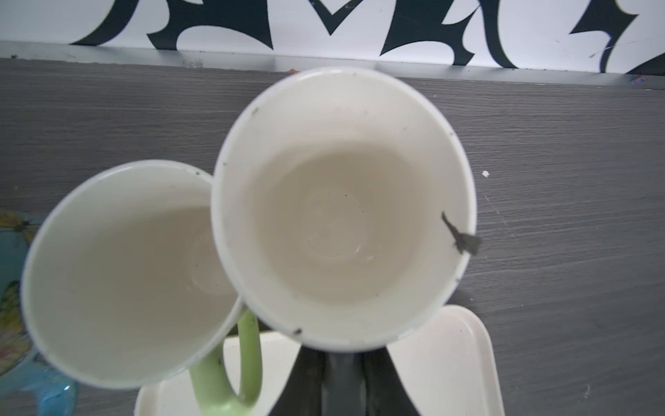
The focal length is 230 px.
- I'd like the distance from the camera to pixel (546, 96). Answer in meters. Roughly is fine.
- 0.29 m
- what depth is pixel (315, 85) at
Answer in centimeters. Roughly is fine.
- 8 cm
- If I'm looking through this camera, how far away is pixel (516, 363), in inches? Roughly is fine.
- 8 in
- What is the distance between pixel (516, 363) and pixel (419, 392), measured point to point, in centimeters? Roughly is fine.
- 10 cm
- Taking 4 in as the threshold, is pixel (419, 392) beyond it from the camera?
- yes
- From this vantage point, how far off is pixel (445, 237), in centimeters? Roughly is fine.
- 8 cm
